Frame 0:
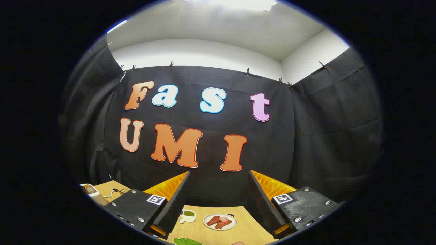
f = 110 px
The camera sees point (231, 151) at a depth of 77 centimeters.
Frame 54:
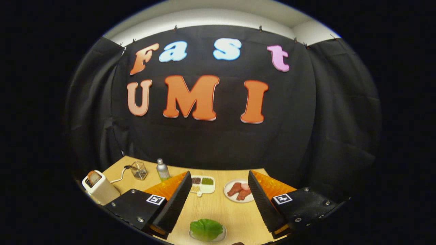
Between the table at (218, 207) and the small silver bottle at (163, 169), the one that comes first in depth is the table.
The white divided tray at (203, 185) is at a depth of 51 centimeters.
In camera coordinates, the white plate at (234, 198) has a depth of 42 centimeters.
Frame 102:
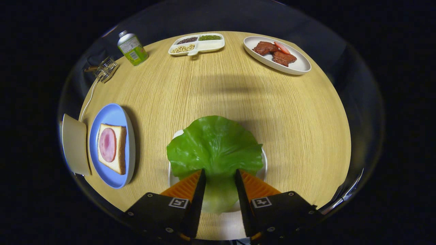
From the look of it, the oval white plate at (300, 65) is 21 centimeters from the camera.
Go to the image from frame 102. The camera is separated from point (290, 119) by 17 centimeters.
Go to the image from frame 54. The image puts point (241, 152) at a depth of 75 centimeters.
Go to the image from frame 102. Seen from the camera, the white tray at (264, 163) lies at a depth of 15 centimeters.
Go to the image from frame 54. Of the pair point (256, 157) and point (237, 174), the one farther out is point (256, 157).
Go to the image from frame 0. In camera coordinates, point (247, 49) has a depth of 190 centimeters.
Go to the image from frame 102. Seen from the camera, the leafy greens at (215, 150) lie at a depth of 14 centimeters.
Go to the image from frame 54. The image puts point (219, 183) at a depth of 55 centimeters.
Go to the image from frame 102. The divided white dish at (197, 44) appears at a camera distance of 22 centimeters.
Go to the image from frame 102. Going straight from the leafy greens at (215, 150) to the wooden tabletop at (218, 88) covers 12 centimeters.
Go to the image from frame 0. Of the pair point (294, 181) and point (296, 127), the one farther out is point (296, 127).
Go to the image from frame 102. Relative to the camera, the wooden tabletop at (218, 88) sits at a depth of 19 centimeters.
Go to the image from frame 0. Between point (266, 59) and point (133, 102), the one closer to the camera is point (133, 102).
